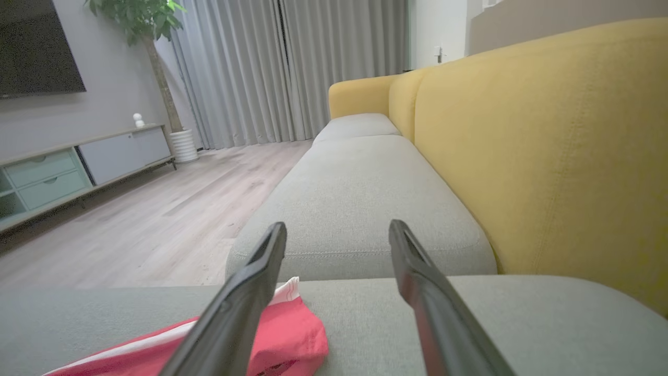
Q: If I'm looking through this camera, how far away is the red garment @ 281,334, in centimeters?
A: 25.5
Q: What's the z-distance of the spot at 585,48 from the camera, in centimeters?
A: 33.5
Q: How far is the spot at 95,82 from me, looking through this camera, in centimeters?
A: 222.7
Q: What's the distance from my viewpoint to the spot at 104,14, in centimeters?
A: 229.6
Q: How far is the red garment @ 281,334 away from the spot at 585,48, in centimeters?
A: 53.5
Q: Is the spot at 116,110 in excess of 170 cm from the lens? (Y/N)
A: Y
